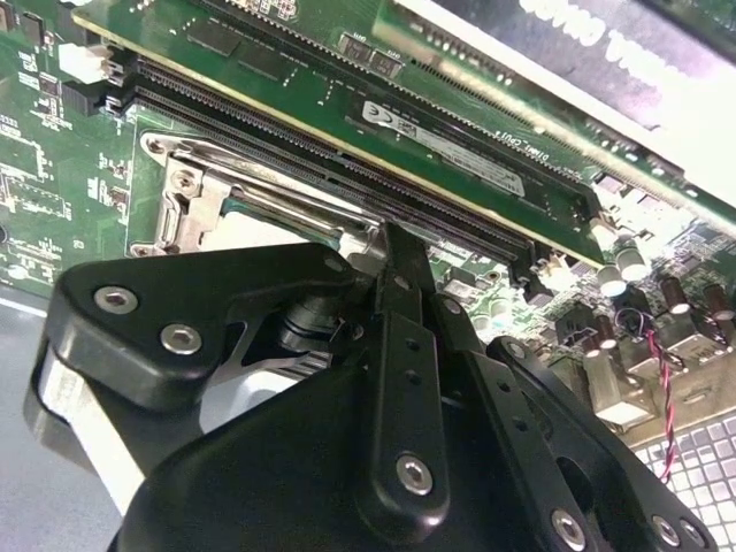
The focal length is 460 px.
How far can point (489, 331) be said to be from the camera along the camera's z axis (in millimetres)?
195

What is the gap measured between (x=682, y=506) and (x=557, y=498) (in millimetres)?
36

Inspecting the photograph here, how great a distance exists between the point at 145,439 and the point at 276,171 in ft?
0.323

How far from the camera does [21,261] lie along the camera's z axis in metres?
0.201

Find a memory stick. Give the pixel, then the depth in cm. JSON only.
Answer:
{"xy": [460, 138], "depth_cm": 12.5}

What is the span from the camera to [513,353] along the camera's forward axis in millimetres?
119

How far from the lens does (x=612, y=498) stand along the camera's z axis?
0.086 metres

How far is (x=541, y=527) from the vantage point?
0.207 feet

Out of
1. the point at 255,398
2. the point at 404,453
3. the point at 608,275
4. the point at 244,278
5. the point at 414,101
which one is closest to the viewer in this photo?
the point at 404,453

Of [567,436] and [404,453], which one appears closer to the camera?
[404,453]

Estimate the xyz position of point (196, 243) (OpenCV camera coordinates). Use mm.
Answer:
(-64, -11, 170)

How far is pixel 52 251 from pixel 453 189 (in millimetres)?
177

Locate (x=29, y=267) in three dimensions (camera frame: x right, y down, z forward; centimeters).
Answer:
(-15.3, -0.2, 20.4)

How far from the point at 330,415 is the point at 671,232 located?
5.33 inches

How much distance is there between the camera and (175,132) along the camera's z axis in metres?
0.144

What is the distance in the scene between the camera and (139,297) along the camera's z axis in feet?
0.251

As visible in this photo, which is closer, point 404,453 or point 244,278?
point 404,453

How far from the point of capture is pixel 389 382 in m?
0.079
